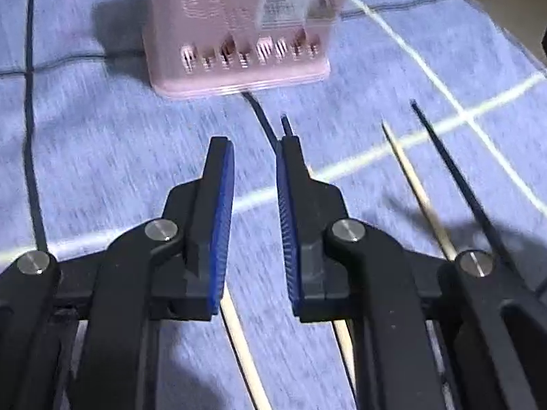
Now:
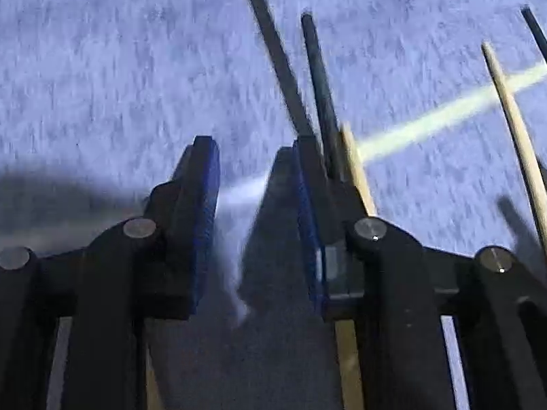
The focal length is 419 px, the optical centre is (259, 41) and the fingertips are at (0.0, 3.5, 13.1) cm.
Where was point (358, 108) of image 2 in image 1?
[313, 158]
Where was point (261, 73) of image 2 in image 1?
[263, 144]
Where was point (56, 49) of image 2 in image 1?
[155, 133]
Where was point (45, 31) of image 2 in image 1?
[147, 124]
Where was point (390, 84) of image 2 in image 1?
[329, 146]
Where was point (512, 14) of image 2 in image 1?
[404, 106]
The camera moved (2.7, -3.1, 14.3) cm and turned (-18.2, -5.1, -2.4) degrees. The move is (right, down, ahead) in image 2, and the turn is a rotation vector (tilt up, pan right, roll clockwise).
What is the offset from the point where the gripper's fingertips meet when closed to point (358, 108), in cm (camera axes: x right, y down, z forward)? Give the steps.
Same point in image 1: (313, 158)
Lens distortion: small
With the camera's turn undone = (313, 158) rotated by (18.2, 5.1, 2.4) degrees = (347, 26)
Shift in y = 26 − 108 = -82 px
Pixels from centre = 26 − 41 = -15 px
Depth = (focal length × move down − pixels from centre × move ahead) ÷ shift = (419 × (-3.1) − (-15) × 14.3) ÷ (-82) = (-1298.9 − (-214.5)) ÷ (-82) = -1084.4 ÷ (-82) = 13.2 cm
Right of the camera = (x − centre x) × depth ÷ focal length = (358 − 259) × 13.2 ÷ 419 = 3.1 cm
Down from the camera = (y − centre y) × depth ÷ focal length = (108 − 41) × 13.2 ÷ 419 = 2.1 cm
From the fingertips = (right, down, depth) − fingertips = (3.1, 2.1, 13.2) − (0.0, 3.5, 13.1) = (3.1, -1.4, 0.1) cm
Would closing now pinch that exact spot? maybe
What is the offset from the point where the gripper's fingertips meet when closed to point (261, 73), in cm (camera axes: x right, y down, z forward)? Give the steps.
Same point in image 1: (263, 144)
Lens distortion: small
With the camera's turn undone = (263, 144) rotated by (18.2, 5.1, 2.4) degrees = (299, 10)
Shift in y = 10 − 73 = -63 px
Pixels from centre = 10 − 41 = -31 px
Depth = (focal length × move down − pixels from centre × move ahead) ÷ shift = (419 × (-3.1) − (-31) × 14.3) ÷ (-63) = (-1298.9 − (-443.3)) ÷ (-63) = -855.6 ÷ (-63) = 13.6 cm
Right of the camera = (x − centre x) × depth ÷ focal length = (261 − 259) × 13.6 ÷ 419 = 0.1 cm
Down from the camera = (y − centre y) × depth ÷ focal length = (73 − 41) × 13.6 ÷ 419 = 1.0 cm
From the fingertips = (right, down, depth) − fingertips = (0.1, 1.0, 13.6) − (0.0, 3.5, 13.1) = (0.1, -2.5, 0.5) cm
Would closing now pinch that exact spot? no
